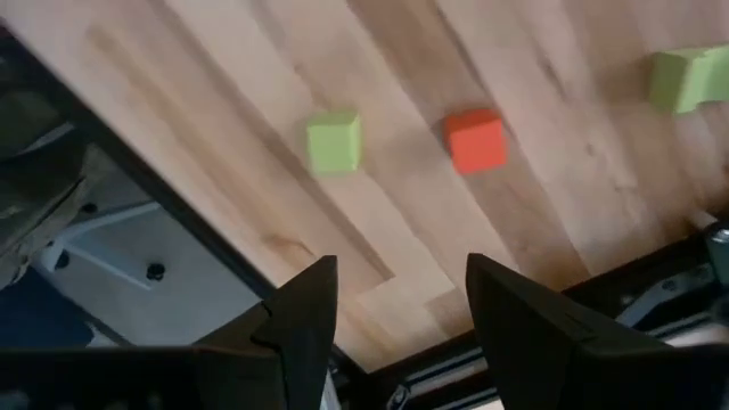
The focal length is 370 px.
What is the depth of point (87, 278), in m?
1.352
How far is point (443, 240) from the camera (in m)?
0.286
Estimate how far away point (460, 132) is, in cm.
21.5
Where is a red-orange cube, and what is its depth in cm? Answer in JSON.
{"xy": [475, 140], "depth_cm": 21.6}
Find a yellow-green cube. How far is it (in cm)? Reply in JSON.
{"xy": [336, 141], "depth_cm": 22.1}
